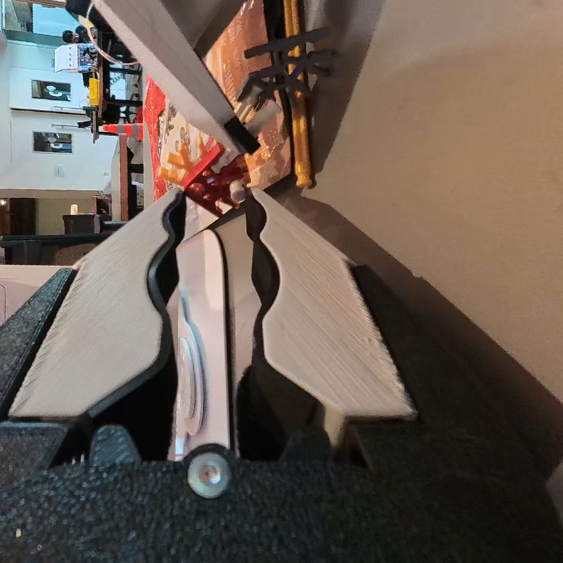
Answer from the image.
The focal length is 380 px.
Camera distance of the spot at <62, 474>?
about 5.0 cm
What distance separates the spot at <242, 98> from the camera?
about 12.9 cm
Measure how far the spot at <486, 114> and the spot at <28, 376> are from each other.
about 10.6 cm
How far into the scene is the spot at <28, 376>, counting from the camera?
about 6.4 cm
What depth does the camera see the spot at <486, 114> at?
about 8.6 cm
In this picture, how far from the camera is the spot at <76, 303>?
about 7.9 cm
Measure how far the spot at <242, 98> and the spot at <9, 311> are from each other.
about 14.7 cm
